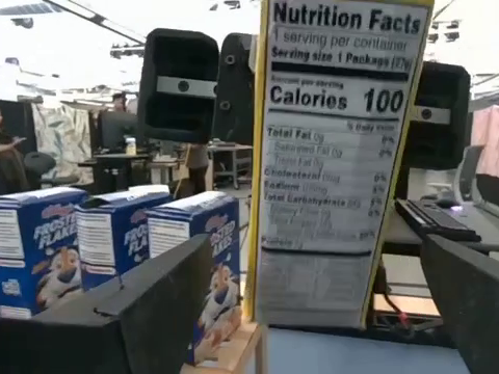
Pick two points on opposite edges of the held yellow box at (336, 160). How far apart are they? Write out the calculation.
Actual span ≈ 3.9 cm
Edge pixels: (253, 154), (397, 166)
Span in the image = √((397 - 253)² + (166 - 154)²) = 144 px
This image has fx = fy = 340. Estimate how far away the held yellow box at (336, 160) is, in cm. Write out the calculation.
Distance = focal length · actual span / span in the image = 340 · 3.9 / 144 = 9.2 cm
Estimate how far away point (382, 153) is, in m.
0.09
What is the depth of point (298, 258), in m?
0.10
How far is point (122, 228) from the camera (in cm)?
26.5
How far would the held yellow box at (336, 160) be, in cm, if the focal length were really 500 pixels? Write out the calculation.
Distance = focal length · actual span / span in the image = 500 · 3.9 / 144 = 13.5 cm
